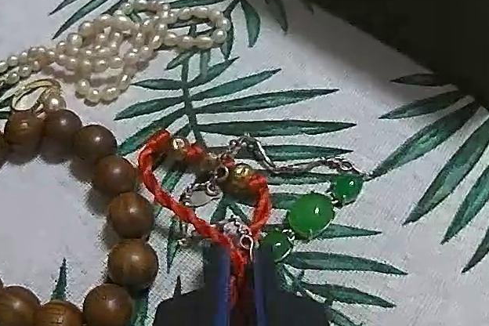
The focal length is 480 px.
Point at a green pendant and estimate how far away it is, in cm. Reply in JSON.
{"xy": [310, 215], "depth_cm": 14.0}
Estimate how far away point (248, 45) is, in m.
0.18
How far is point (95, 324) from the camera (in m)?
0.11
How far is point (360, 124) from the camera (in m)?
0.16
